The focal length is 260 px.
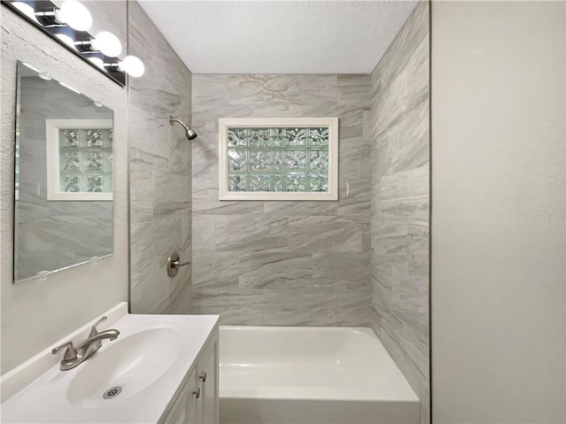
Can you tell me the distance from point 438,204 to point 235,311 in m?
1.80

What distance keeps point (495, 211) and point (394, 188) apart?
2.87ft

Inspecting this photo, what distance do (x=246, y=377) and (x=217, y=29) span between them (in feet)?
8.29

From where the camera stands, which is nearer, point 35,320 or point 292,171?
point 35,320

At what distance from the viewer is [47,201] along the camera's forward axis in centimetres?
90

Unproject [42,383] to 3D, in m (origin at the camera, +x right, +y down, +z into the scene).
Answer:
(-0.74, 0.53, 0.81)

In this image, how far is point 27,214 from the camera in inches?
32.4

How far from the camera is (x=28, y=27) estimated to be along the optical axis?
83 cm

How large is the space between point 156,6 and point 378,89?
1.59 m

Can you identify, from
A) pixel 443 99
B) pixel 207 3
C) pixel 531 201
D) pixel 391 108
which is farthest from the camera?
pixel 391 108

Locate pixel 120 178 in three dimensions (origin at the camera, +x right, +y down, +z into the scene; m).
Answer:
(-0.82, -0.17, 1.32)

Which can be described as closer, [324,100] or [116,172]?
[116,172]

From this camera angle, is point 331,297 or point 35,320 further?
point 331,297

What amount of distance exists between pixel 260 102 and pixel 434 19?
1.34 m

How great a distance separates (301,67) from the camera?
2125mm

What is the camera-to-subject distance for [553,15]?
696 mm

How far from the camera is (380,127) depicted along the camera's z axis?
2.00 metres

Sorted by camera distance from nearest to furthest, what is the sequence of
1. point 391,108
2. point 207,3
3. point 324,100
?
point 207,3
point 391,108
point 324,100

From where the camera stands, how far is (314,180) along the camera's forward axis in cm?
231

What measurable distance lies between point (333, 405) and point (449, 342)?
0.71m

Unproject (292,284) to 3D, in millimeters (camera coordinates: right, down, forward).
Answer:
(85, 629, 2263)

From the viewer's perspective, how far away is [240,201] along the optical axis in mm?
2266

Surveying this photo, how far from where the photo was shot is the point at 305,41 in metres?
1.77
